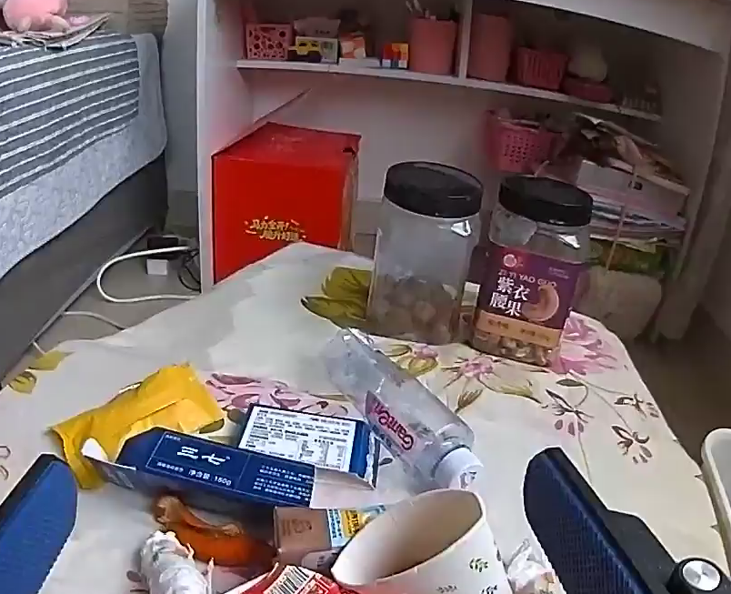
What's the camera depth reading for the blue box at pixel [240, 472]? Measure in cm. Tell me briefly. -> Approximately 32.2 cm.
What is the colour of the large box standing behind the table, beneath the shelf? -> Red
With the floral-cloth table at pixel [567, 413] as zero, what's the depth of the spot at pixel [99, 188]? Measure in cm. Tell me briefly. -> Depth difference is 48.9 cm.
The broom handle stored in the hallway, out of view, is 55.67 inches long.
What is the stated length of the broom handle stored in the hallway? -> 55.67 inches
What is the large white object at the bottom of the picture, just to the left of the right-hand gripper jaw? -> A paper cup
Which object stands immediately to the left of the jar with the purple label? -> Another clear jar
